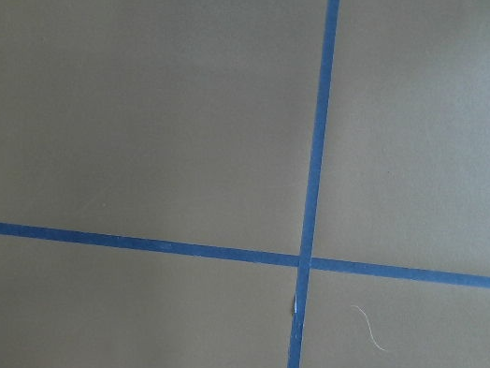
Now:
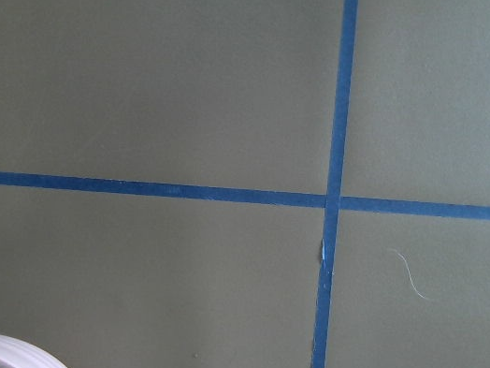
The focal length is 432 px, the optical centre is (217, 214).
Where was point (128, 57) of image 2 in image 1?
[131, 129]
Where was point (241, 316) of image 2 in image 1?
[221, 362]
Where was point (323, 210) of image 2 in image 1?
[296, 268]
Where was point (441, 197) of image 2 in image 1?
[397, 261]
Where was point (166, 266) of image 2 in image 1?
[156, 314]
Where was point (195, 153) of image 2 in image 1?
[186, 214]
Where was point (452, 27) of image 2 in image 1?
[406, 119]
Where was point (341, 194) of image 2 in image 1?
[312, 255]
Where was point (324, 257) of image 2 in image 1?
[296, 311]
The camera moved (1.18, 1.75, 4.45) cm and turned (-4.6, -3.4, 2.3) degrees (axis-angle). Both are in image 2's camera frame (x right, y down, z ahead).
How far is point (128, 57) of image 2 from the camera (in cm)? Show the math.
Match in image 1: (131, 129)
Lens distortion: small
Corrected for the turn = (131, 129) rotated by (4.6, 3.4, -2.3) degrees = (152, 96)
Disparity in y = 96 - 57 = 39 px
Pixels from centre = 96 - 214 = -118 px
Depth = (focal length * move down - pixels from centre * move ahead) / disparity = (432 * 1.75 - (-118) * 4.45) / 39 = (756 - (-525.1)) / 39 = 1281.1 / 39 = 32.8 cm
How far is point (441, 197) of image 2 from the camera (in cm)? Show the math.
Match in image 1: (397, 261)
Lens distortion: small
Corrected for the turn = (397, 261) rotated by (4.6, 3.4, -2.3) degrees = (428, 219)
Disparity in y = 219 - 197 = 22 px
Pixels from centre = 219 - 214 = 5 px
Depth = (focal length * move down - pixels from centre * move ahead) / disparity = (432 * 1.75 - 5 * 4.45) / 22 = (756 - 22.25) / 22 = 733.75 / 22 = 33.4 cm
